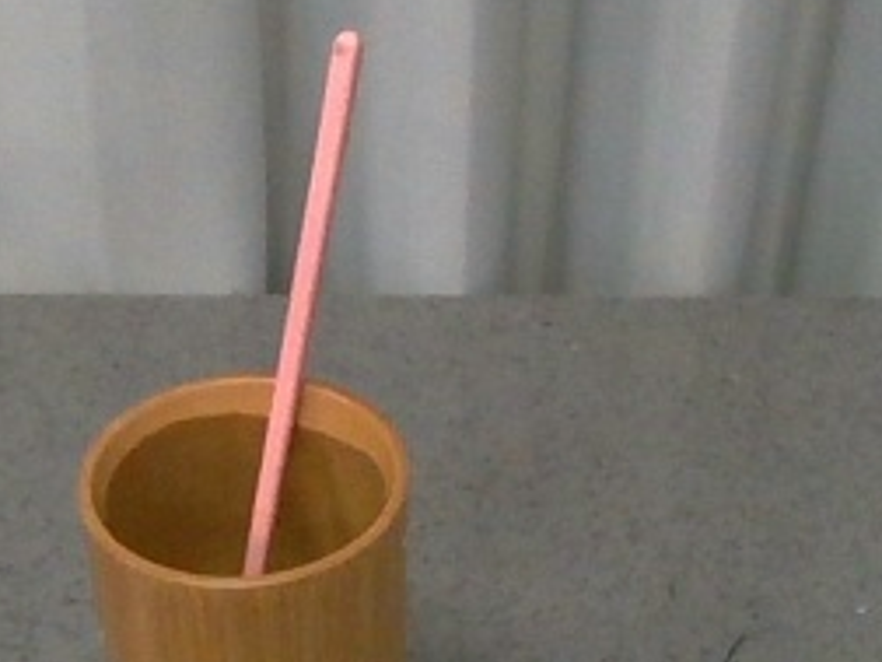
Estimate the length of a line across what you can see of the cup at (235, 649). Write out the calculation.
Real size ≈ 7.5 cm
Edge pixels: (110, 649), (404, 649)
Size in the image = 404 - 110 = 294 px
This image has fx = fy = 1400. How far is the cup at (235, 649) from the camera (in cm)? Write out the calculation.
Depth = focal length × real size / size in the image = 1400 × 7.5 / 294 = 35.7 cm
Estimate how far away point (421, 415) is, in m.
0.58
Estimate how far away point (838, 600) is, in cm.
48.8
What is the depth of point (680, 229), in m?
0.66
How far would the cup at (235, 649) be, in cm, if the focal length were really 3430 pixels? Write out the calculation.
Depth = focal length × real size / size in the image = 3430 × 7.5 / 294 = 87.5 cm
